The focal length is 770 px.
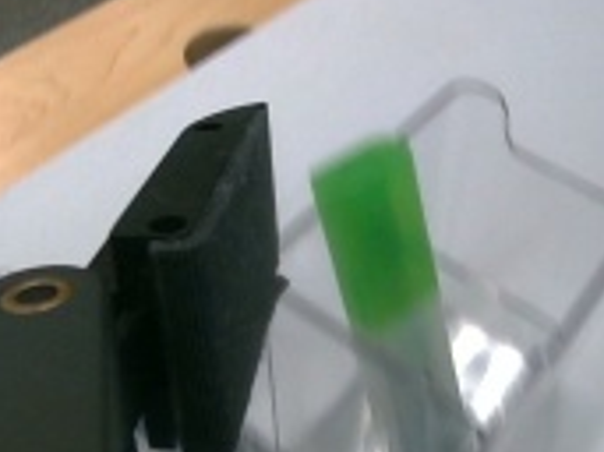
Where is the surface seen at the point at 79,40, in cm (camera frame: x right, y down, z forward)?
(-11.6, -9.8, 42.6)

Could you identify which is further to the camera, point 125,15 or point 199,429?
point 125,15

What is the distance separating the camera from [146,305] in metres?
0.085

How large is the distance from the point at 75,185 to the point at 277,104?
0.311 ft

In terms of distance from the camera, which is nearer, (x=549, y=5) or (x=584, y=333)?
(x=584, y=333)

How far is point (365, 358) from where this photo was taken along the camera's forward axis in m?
0.164

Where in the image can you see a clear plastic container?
[535, 256]

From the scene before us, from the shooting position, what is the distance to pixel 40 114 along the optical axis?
15.20 inches

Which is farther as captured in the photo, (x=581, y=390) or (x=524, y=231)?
(x=581, y=390)

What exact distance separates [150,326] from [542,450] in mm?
192

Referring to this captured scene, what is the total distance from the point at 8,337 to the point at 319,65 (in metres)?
0.318

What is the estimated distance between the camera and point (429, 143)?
0.665 feet

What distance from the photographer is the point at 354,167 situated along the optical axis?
16.7 centimetres

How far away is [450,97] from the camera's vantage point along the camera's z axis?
0.668 feet

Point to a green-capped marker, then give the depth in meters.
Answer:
(379, 248), 0.176 meters

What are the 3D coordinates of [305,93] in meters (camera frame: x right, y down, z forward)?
(0.003, -0.062, 0.363)

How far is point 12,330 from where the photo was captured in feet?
0.249

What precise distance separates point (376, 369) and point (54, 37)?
1.076 feet

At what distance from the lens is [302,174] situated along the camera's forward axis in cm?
32.7
